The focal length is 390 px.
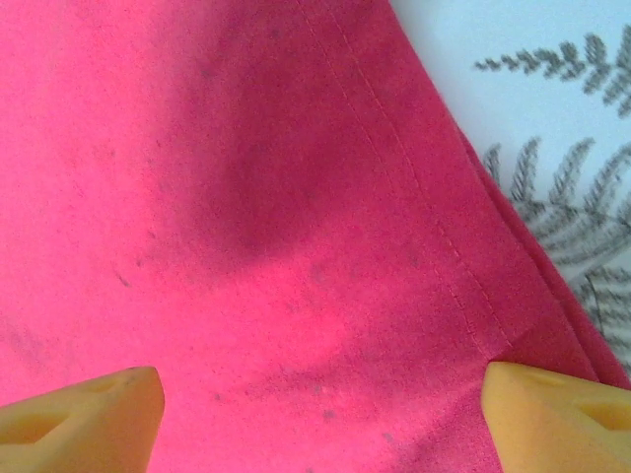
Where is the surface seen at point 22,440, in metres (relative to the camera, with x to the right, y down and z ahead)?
(-0.054, 0.037, 0.069)

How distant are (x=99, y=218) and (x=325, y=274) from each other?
0.096 m

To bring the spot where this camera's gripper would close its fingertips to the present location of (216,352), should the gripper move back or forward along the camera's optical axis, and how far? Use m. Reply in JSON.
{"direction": "forward", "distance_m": 0.035}

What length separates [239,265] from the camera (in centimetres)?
12.0

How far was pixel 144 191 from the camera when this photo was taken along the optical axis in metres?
0.134

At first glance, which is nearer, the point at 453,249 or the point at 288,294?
the point at 453,249

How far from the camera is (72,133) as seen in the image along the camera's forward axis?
14.8cm

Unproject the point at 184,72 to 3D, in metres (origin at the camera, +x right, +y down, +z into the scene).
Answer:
(-0.042, -0.051, 0.120)

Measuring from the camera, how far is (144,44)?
4.98 inches

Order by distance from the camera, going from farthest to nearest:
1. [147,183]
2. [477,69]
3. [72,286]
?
[72,286] → [147,183] → [477,69]

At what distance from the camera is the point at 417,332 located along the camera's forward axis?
0.324 ft

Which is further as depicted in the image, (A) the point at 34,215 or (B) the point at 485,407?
(A) the point at 34,215

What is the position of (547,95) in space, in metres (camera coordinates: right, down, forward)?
(0.049, -0.030, 0.082)

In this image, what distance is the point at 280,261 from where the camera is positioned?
11.4 centimetres

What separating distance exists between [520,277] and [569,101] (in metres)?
0.039

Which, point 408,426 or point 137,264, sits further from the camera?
point 137,264

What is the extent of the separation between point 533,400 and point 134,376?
0.269ft

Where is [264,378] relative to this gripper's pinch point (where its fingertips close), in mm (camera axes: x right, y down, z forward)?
(-18, 9, 27)

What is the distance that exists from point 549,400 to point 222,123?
107mm

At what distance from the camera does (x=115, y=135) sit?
0.138 meters

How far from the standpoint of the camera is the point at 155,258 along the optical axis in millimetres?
134

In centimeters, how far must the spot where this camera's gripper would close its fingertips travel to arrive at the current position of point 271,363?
3.0

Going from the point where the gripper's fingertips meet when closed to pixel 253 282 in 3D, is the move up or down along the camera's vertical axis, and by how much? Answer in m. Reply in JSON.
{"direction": "up", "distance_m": 0.021}

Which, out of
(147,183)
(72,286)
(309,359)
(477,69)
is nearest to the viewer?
(477,69)

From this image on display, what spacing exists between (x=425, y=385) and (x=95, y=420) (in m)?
0.074

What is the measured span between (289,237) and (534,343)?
0.068m

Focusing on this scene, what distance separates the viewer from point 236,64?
11.1 cm
